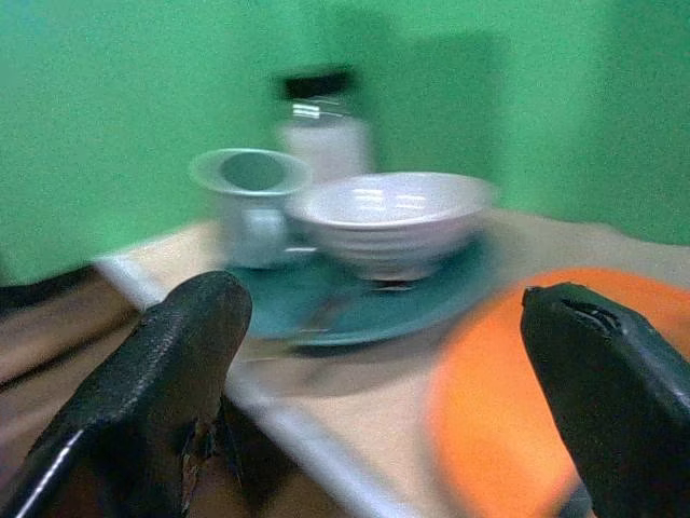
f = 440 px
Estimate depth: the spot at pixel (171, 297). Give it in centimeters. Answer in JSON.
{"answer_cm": 8.1}
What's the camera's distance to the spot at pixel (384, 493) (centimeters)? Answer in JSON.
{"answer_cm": 21.2}
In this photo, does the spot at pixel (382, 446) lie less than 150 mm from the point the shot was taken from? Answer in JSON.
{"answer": false}
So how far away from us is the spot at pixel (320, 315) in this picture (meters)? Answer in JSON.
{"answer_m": 0.326}
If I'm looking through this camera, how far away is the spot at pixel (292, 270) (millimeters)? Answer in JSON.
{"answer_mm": 383}
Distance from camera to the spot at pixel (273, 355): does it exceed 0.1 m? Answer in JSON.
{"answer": true}
